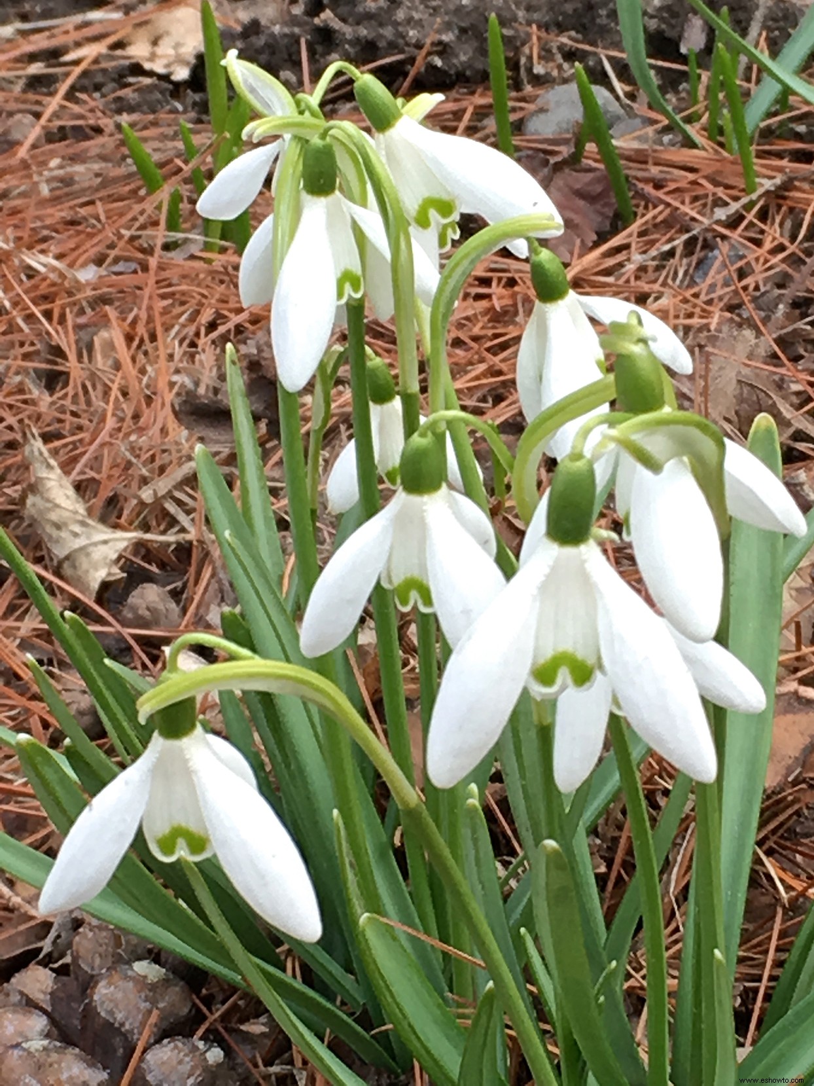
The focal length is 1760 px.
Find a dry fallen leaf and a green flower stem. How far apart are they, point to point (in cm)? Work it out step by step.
Dry fallen leaf: at (75, 525), depth ≈ 29.3 cm
Green flower stem: at (387, 604), depth ≈ 18.7 cm
Offset across the image ≈ 5.4 cm
Depth offset = 29.3 − 18.7 = 10.6 cm
Total distance = √(offset across the image² + depth offset²) = √(5.4² + 10.6²) = 11.9 cm
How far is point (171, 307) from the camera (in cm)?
35.9
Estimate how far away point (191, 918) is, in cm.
19.3
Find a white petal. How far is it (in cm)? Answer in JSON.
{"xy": [649, 675], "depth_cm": 14.1}
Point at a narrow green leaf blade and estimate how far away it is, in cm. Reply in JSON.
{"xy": [760, 658], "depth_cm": 20.2}
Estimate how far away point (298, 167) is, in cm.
17.1
